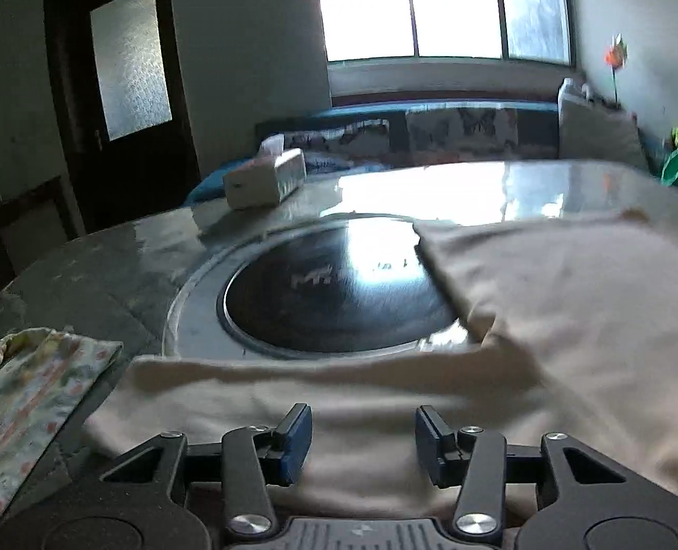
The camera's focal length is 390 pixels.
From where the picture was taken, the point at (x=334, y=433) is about 161 mm away.
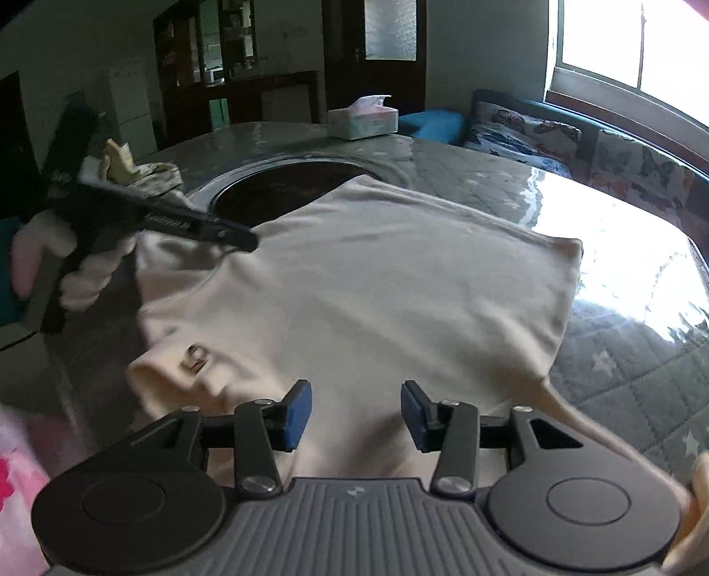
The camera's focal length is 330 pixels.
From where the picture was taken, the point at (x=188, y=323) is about 216 mm away.
